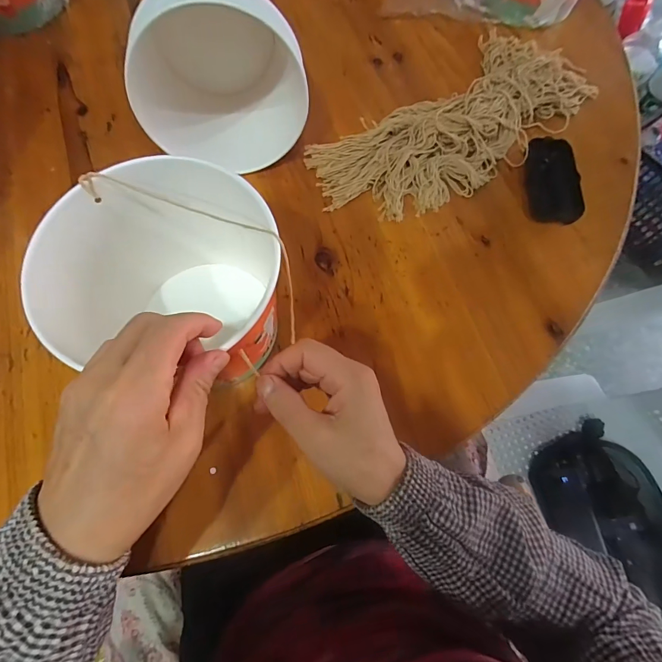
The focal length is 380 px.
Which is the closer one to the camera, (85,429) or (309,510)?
(85,429)

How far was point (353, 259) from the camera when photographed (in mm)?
407

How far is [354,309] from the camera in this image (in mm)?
389

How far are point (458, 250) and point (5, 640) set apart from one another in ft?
1.431

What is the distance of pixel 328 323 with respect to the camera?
381mm

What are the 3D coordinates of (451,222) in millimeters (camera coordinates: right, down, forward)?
(137, -123, 426)

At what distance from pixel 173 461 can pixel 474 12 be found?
2.230 feet

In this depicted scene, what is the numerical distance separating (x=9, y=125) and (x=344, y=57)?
1.408 feet

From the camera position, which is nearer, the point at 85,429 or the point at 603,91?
the point at 85,429

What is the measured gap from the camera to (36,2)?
491 mm

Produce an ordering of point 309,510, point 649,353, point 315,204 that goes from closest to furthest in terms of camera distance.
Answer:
point 309,510 → point 315,204 → point 649,353

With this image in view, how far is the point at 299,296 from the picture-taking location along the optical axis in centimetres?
38.9

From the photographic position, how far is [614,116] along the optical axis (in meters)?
0.480

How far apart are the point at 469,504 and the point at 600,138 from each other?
48.5 cm

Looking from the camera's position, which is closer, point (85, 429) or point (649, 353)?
point (85, 429)

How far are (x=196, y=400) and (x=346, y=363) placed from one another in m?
0.090

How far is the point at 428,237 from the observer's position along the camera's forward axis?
0.419 meters

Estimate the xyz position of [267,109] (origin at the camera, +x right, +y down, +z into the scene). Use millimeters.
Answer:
(-76, -263, 448)

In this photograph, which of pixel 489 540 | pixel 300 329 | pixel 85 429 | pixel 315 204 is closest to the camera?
pixel 85 429

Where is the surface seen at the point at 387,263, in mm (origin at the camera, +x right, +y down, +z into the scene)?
(61, -73, 407)

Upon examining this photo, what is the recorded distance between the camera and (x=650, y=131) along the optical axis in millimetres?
1119

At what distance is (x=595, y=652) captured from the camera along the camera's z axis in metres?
0.246

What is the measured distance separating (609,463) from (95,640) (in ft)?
2.644
